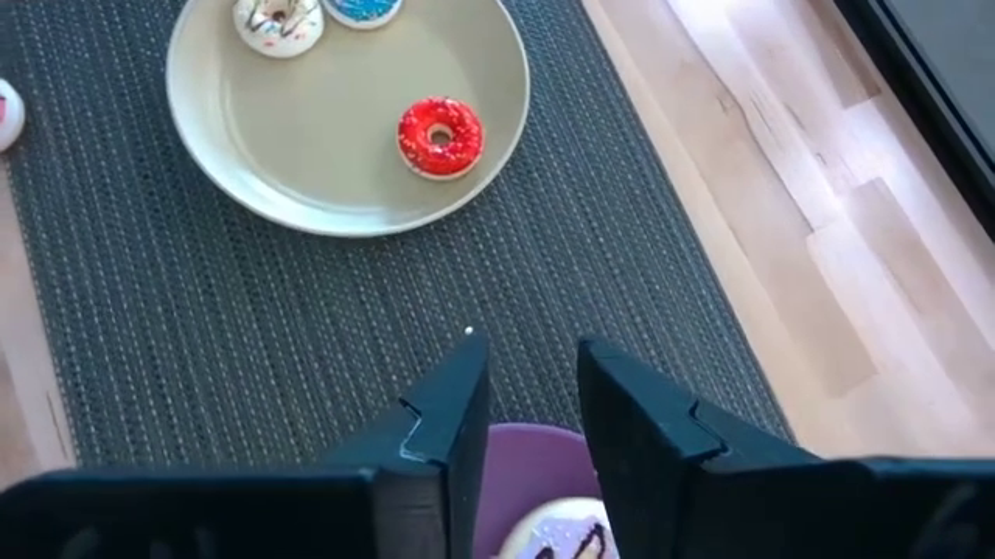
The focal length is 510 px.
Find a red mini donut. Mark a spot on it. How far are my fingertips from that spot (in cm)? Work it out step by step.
Where the fingertips would meet: pixel (544, 366), depth ≈ 10.9 cm
Red mini donut: pixel (440, 157), depth ≈ 28.2 cm
Forward = object depth − fingertip depth = 28.2 − 10.9 = 17.3 cm
Right of the fingertips ≈ -4.1 cm
Down from the fingertips ≈ -8.7 cm
Total distance = √(forward² + right² + down²) = √(17.3² + (-4.1)² + (-8.7)²) = 19.8 cm
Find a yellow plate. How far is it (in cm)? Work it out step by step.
Pixel: (285, 121)
Edges: (174, 118), (524, 118)
Apparent size = 524 − 174 = 350 px
Physical size ≈ 18.8 cm
Depth = focal length × physical size / apparent size = 510 × 18.8 / 350 = 27.4 cm
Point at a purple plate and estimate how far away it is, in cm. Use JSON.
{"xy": [537, 460], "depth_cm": 25.7}
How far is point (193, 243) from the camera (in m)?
0.274
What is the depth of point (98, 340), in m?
0.256
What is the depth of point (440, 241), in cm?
29.6
